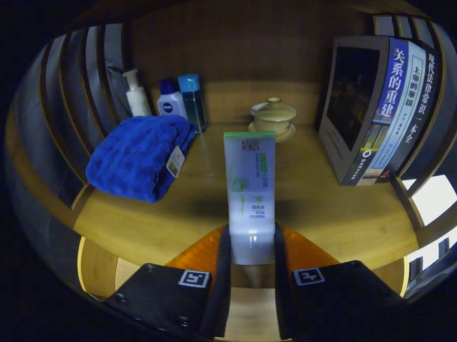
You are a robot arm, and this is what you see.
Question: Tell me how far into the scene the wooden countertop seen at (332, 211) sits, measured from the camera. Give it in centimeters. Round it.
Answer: Close to 20 cm.

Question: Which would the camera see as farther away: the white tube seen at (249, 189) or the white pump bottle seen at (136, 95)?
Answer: The white pump bottle is the more distant one.

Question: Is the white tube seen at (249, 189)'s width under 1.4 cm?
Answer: no

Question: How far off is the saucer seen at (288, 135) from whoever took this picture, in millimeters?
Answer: Maybe 315 mm.

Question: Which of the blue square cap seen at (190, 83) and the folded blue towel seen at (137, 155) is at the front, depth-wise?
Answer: The folded blue towel is closer to the camera.

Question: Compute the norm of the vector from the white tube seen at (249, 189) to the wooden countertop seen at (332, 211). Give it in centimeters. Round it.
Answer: approx 14 cm

